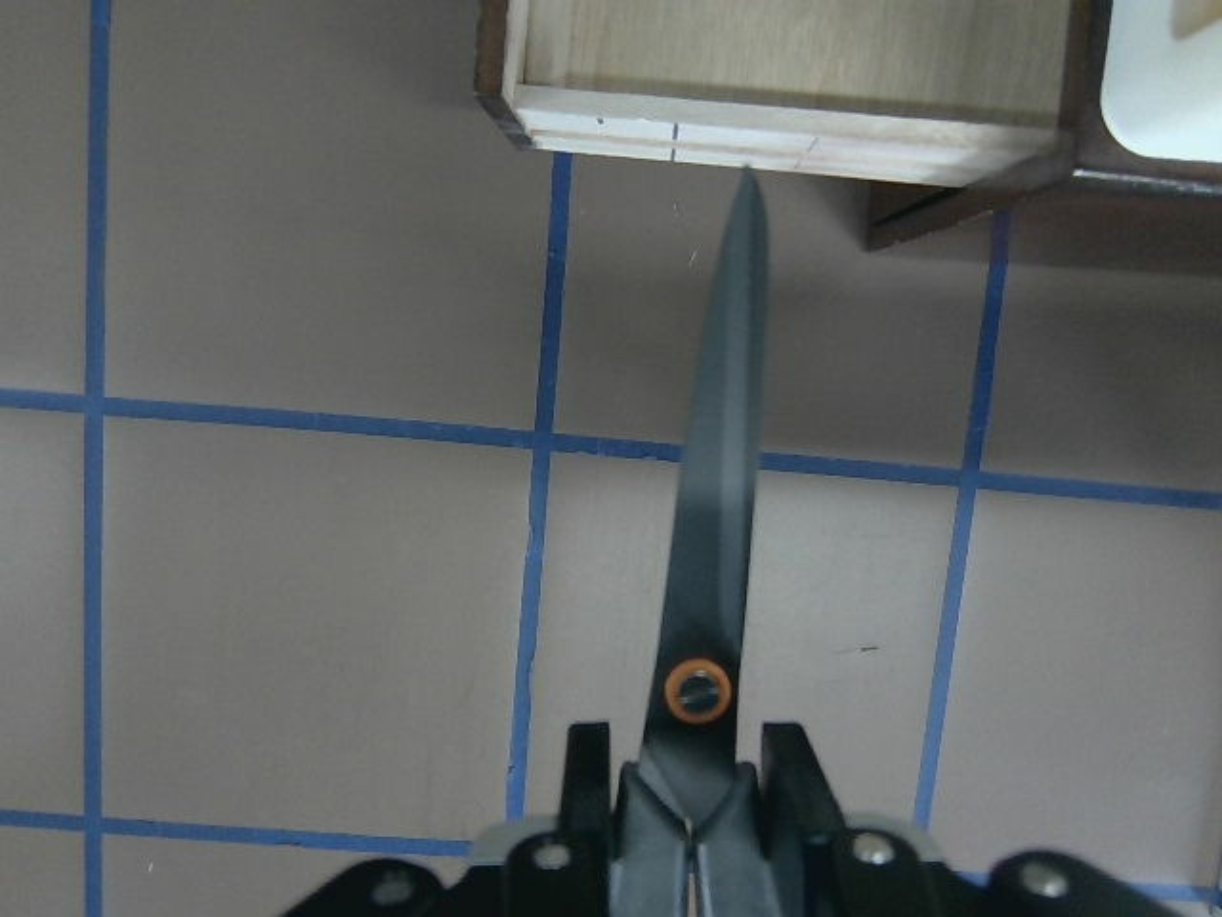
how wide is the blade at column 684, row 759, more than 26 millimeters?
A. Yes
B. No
B
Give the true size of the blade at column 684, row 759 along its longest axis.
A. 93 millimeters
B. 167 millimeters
A
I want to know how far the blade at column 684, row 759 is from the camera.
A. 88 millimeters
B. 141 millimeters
B
